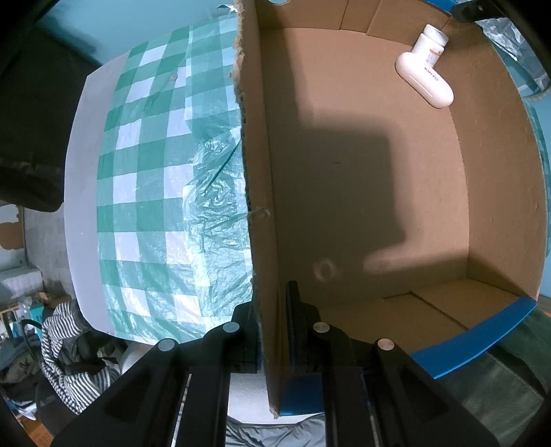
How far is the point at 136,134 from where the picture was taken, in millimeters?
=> 165 mm
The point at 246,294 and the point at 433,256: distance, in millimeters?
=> 178 mm
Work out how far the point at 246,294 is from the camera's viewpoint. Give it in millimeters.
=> 173 mm
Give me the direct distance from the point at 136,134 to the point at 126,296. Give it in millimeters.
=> 170 mm
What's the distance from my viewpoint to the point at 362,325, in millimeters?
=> 125 mm
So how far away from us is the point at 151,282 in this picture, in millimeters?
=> 175 mm
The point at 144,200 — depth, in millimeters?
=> 170 mm
